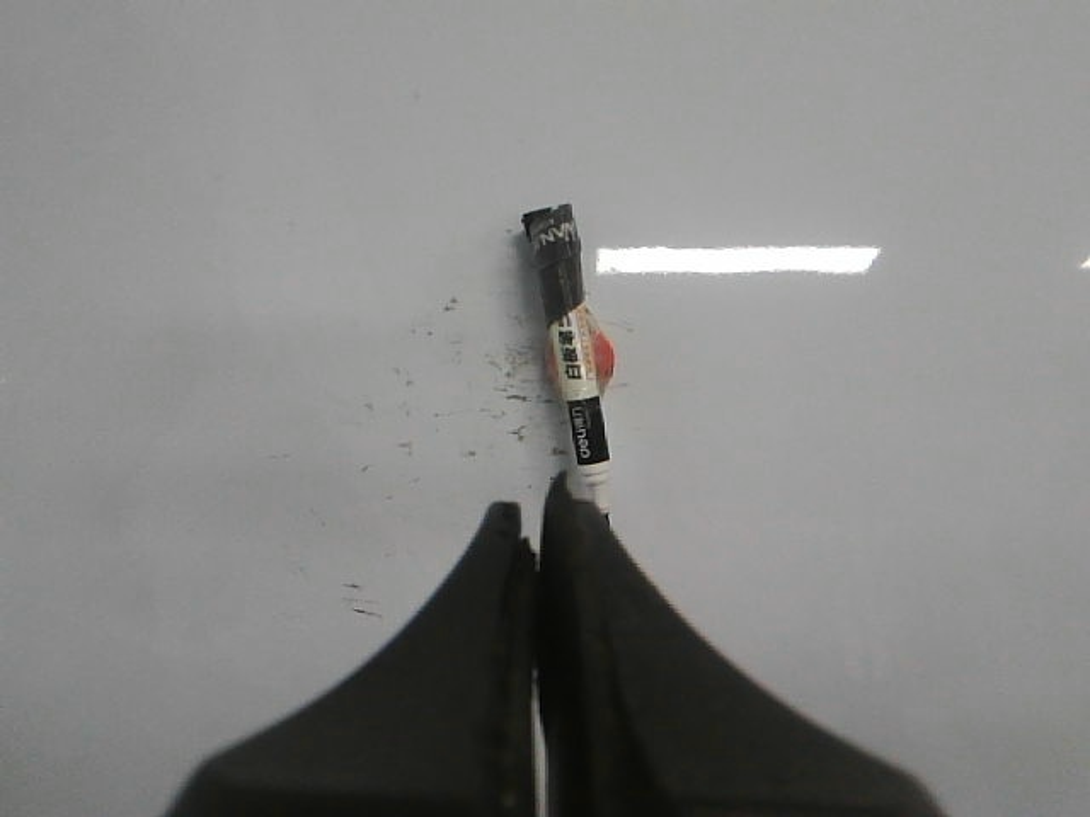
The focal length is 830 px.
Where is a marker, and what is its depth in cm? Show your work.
Location: (581, 349)
Edge pixels: (544, 210), (609, 471)
Span in pixels = √((609 − 544)² + (471 − 210)²) = 269 px
Physical span ≈ 11.1 cm
Distance from the camera = focal length × physical span ÷ span in pixels = 830 × 11.1 ÷ 269 = 34.2 cm
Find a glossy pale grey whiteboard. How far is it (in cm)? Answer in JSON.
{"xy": [269, 324], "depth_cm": 36.7}
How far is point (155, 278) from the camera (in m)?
0.36
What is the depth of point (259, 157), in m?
0.36
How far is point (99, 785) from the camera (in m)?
0.39
